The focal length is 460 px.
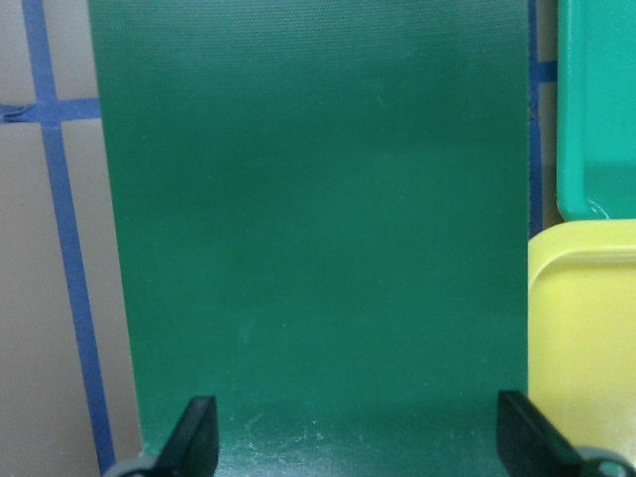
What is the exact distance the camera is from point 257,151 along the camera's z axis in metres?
0.162

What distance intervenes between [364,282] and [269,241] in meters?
0.037

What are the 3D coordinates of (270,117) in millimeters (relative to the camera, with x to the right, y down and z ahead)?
(-17, -42, 160)

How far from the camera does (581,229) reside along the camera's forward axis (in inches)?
8.13

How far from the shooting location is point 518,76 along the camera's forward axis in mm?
158

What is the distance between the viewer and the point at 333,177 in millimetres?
163

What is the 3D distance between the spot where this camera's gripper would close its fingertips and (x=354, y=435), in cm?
2.5

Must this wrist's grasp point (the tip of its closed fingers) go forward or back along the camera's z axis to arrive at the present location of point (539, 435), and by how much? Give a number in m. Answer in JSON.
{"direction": "back", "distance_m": 0.043}

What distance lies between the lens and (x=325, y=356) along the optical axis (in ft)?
0.566

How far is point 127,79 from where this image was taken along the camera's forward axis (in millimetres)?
158

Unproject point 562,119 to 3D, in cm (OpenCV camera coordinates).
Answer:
(10.7, -5.3, 20.4)

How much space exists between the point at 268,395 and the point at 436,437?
66 mm

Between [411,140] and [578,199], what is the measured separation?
0.099m

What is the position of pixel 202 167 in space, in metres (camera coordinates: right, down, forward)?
(-0.041, -0.025, 0.163)

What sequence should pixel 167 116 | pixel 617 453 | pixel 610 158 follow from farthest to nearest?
pixel 617 453 > pixel 610 158 > pixel 167 116

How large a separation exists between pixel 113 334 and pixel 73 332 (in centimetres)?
2.2

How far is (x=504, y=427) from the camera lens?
0.141 m

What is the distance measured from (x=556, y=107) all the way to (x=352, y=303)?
14.7 cm

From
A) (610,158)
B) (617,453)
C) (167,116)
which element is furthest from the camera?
(617,453)

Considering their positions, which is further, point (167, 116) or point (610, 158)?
point (610, 158)

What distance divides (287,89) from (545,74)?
14.0 centimetres

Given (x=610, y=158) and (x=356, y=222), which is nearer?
(x=356, y=222)

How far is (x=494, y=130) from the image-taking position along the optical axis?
0.527ft

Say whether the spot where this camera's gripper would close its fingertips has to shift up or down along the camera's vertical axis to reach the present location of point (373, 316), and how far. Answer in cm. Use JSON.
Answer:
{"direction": "up", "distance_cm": 2.9}

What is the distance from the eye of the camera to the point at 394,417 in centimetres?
17.6

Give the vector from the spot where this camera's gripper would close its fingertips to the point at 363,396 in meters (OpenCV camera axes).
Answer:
(0.005, 0.002, 0.015)

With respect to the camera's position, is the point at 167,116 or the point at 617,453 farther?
the point at 617,453
